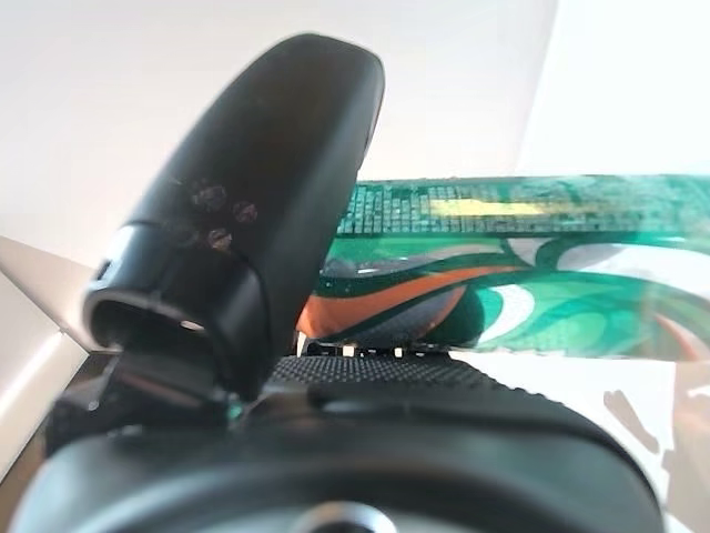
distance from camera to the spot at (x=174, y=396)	5.2 cm
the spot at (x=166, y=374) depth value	5.3 cm
